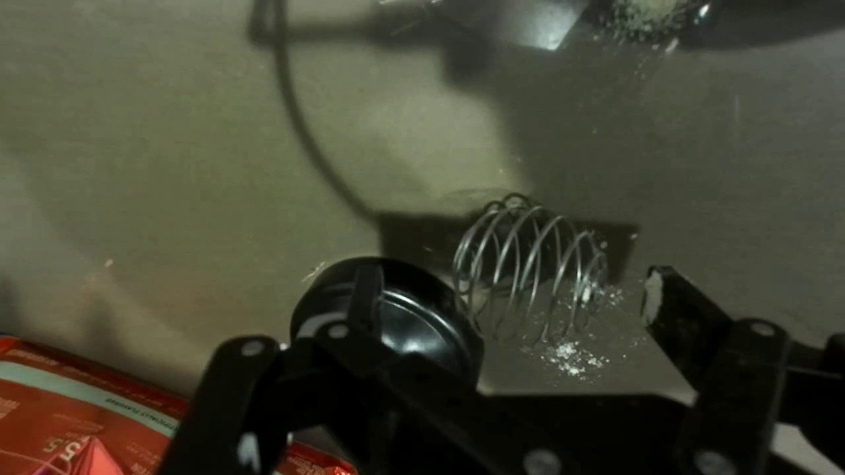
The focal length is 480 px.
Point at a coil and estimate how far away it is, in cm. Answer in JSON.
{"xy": [529, 262], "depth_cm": 19.8}
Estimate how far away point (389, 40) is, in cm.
17.4
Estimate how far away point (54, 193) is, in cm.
26.1
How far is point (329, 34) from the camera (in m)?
0.178
